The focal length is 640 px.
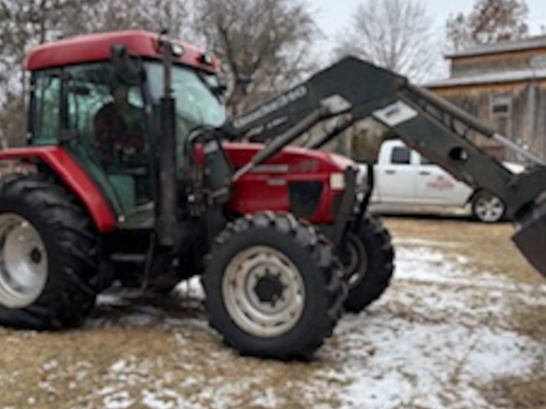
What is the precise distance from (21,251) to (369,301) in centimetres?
302

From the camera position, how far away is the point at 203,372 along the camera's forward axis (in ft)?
13.6

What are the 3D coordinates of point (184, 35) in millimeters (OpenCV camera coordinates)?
(-3736, -7121, 26952)

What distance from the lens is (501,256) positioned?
940 cm

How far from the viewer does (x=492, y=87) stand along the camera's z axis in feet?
82.5

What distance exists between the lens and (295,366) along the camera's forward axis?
4.25m

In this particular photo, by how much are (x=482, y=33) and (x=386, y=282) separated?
43070 millimetres

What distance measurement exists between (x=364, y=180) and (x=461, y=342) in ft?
4.95

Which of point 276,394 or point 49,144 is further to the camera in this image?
point 49,144

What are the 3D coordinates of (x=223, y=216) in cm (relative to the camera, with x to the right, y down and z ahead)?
(-39, 10, 511)

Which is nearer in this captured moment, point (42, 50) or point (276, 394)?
point (276, 394)

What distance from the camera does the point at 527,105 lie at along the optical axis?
2430 cm

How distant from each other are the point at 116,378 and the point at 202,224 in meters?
1.48

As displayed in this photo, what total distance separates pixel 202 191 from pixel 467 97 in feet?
74.7

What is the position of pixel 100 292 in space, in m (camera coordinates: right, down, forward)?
(-1.39, 0.71, 5.19)

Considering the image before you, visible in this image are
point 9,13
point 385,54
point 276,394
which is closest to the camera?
point 276,394

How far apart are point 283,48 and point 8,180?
23830 millimetres

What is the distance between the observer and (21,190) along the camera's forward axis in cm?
491

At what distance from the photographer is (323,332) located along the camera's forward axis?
415 cm

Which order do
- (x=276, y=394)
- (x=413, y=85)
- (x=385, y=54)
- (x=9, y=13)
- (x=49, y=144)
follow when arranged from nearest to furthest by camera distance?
(x=276, y=394)
(x=413, y=85)
(x=49, y=144)
(x=9, y=13)
(x=385, y=54)

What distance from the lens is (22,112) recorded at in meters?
23.9

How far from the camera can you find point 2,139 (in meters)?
23.2

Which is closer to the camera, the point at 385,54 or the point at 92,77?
the point at 92,77
